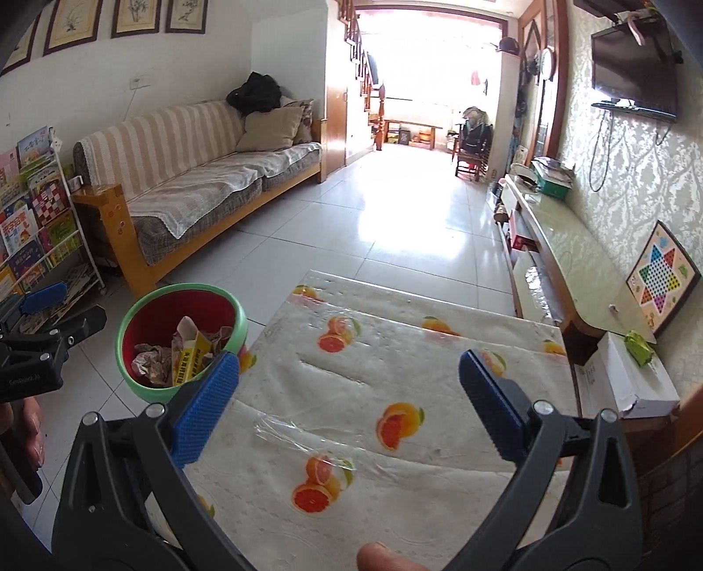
Can you tell how far the point at [161, 109] is from the camera (feet)? -> 4.2ft
Give an estimate of the distance between the fruit-print plastic-covered worktop seen at [396, 378] and the point at [175, 170]. Answer in feet. -> 5.8ft
i need the depth for the fruit-print plastic-covered worktop seen at [396, 378]
Answer in feet. -> 1.2ft
Tell me which of the point at [407, 398] and the point at [401, 72] is more distant from the lens. -> the point at [401, 72]
What distance separates the point at [378, 178] from the camera (feet)? -> 8.3ft
How far apart, point to point, are the point at [161, 109] and the point at [302, 462] (feet)? -> 7.0ft
